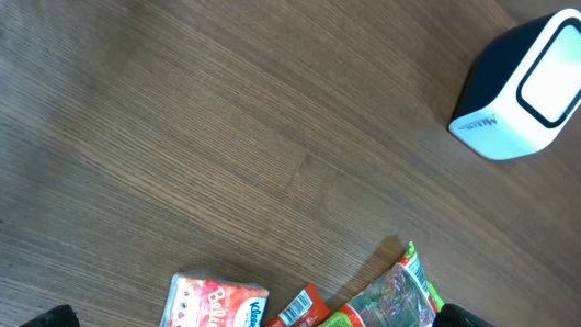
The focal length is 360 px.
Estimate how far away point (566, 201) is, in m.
0.459
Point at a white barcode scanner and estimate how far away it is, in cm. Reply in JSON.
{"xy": [536, 71], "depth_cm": 32.4}
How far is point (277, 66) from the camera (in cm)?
31.3
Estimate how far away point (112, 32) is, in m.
0.265
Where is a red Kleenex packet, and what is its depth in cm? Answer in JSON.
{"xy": [212, 316], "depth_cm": 26.0}
